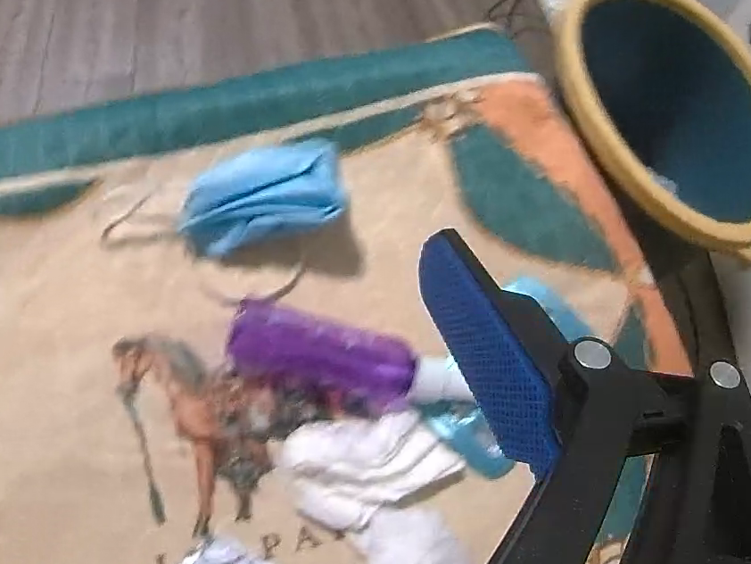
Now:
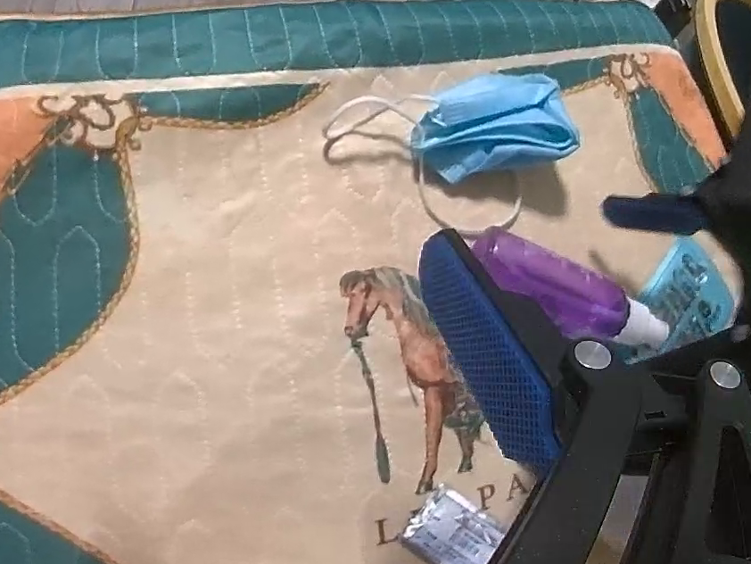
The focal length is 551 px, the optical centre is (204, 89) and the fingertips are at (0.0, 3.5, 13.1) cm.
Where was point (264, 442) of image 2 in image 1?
[51, 478]
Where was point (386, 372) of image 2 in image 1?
[156, 426]
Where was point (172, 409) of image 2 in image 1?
out of view
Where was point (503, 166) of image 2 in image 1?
[270, 236]
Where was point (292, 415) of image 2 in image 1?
[73, 458]
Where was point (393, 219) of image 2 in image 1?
[165, 292]
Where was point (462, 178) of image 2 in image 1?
[228, 250]
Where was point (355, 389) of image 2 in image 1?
[127, 440]
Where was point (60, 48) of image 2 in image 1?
out of view
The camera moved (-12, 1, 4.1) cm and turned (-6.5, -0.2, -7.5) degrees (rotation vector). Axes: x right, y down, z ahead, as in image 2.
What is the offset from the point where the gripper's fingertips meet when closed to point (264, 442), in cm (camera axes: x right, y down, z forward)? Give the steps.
Match in image 1: (51, 478)
Lens distortion: too large to triangulate
Estimated depth ≈ 18.7 cm
Right of the camera ≈ 2.4 cm
Down from the camera ≈ 14.1 cm
Offset = (right, down, depth) - fingertips = (2.4, 14.1, 18.7) - (0.0, 3.5, 13.1) = (2.4, 10.6, 5.6) cm
If I closed now, would that point be between the fingertips? no
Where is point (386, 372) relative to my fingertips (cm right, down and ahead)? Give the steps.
Match in image 1: (156, 426)
Lens distortion: too large to triangulate
Estimated depth ≈ 20.4 cm
Right of the camera ≈ 7.8 cm
Down from the camera ≈ 12.1 cm
Offset = (right, down, depth) - fingertips = (7.8, 12.1, 20.4) - (0.0, 3.5, 13.1) = (7.8, 8.6, 7.3) cm
If I closed now, would that point be between the fingertips? no
